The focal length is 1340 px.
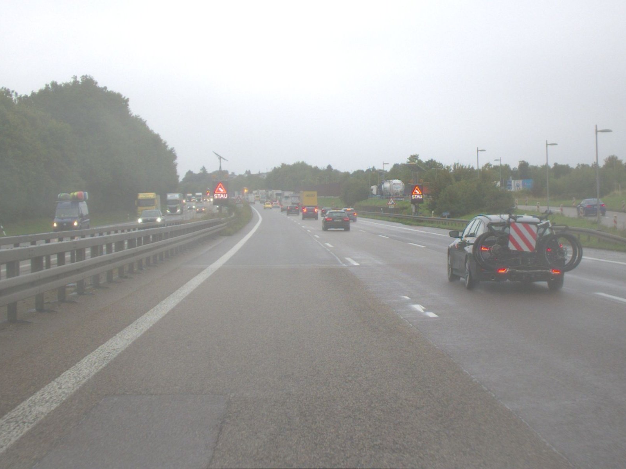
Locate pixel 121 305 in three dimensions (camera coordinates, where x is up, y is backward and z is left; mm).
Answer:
(-1128, -21301, 3037)

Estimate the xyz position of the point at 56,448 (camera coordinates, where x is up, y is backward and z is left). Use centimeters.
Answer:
(-138, -869, 167)

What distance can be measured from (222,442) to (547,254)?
15.1m

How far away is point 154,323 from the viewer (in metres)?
18.0

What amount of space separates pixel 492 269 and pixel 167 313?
21.2 feet

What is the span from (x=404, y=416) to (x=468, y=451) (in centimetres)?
148

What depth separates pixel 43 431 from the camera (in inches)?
364

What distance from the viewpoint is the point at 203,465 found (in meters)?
8.00

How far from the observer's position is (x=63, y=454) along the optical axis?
8391 mm

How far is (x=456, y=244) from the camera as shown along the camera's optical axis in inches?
921

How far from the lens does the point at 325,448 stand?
8.77m

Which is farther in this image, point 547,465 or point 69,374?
point 69,374

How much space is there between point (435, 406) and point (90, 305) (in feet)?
39.6

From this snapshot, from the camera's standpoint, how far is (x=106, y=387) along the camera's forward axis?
1159cm

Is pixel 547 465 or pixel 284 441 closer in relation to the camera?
pixel 547 465

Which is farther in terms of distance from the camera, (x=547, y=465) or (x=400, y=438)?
(x=400, y=438)

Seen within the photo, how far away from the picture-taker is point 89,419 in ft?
32.2

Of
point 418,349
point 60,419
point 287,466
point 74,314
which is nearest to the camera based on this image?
point 287,466

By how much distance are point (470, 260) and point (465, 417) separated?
57.8 ft

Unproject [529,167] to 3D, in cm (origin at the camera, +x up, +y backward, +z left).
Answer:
(114, -2318, -375)

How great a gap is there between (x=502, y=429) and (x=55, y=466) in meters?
3.21

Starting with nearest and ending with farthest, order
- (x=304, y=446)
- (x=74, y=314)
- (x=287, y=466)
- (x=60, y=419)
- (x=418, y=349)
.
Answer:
(x=287, y=466), (x=304, y=446), (x=60, y=419), (x=418, y=349), (x=74, y=314)

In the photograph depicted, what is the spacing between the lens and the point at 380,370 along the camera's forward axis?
42.5 ft
